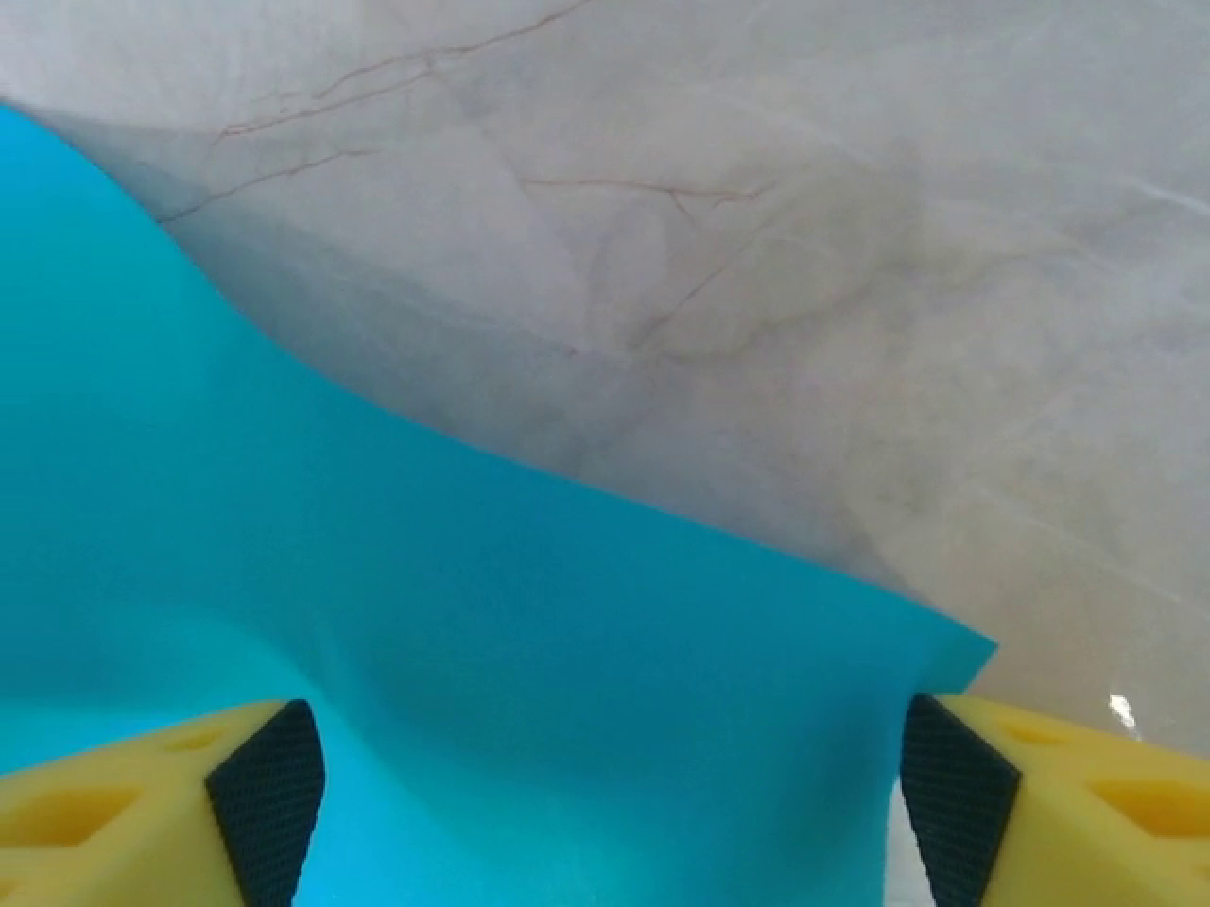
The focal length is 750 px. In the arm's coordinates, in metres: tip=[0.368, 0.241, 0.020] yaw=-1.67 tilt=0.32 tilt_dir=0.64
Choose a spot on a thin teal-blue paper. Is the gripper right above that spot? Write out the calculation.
Thin teal-blue paper: at (590, 698)
Where the gripper would land: (617, 709)
Error right in the picture: about -0.004 m
Error up in the picture: about 0.002 m
Picture right, in the arm's axes = (cos(yaw), sin(yaw)) = (cos(-1.67), sin(-1.67)) = (-0.099, -0.995)
Picture up, in the arm's axes = (-sin(yaw), cos(yaw)) = (0.995, -0.099)
Move = error right * picture right + error up * picture up = -0.004 * (-0.099, -0.995) + 0.002 * (0.995, -0.099) = (0.002, 0.004) m
Goal = tip + move = (0.368, 0.241) + (0.002, 0.004) = (0.370, 0.245) m
Distance to move = sqrt(0.002^2 + 0.004^2) = 0.004 m
Lined up (within 0.02 m)? 0.004 < 0.02, so yes
